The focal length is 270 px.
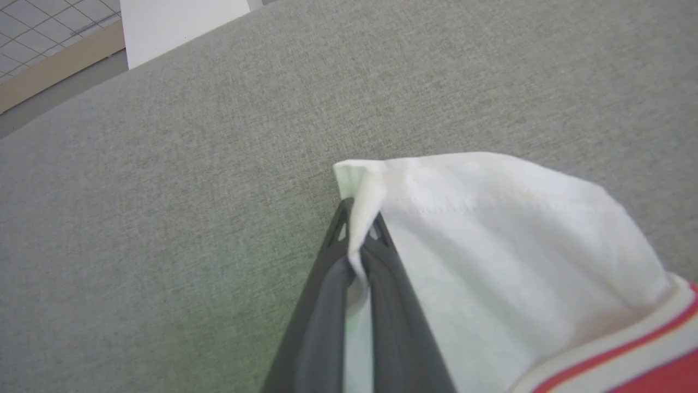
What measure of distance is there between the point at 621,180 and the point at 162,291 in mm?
177

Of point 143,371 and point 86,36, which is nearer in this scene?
point 143,371

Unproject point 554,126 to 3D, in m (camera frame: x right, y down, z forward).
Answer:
(0.077, -0.023, 0.097)

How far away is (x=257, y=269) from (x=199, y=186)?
0.045m

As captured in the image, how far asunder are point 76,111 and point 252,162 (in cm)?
11.7

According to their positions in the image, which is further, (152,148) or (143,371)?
(152,148)

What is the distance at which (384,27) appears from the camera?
119mm

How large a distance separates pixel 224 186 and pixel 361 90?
7.0cm

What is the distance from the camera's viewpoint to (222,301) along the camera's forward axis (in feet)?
0.326

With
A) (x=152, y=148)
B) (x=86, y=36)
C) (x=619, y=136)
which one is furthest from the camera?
(x=86, y=36)

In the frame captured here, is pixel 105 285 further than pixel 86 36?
No

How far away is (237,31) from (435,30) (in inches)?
3.80

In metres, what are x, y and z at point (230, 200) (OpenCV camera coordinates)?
(-0.048, 0.005, 0.108)

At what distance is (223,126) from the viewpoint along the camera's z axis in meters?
0.118

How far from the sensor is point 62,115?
5.50 inches

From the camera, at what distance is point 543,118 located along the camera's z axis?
0.098m

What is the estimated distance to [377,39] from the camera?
118mm

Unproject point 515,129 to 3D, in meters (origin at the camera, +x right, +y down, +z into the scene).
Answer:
(0.063, -0.022, 0.098)

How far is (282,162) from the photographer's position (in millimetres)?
109

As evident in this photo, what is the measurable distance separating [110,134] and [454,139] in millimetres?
162

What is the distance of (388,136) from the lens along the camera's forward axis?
0.105m

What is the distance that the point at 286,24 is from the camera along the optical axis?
0.129 metres

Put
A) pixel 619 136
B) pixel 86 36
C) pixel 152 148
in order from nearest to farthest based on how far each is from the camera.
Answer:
pixel 619 136
pixel 152 148
pixel 86 36
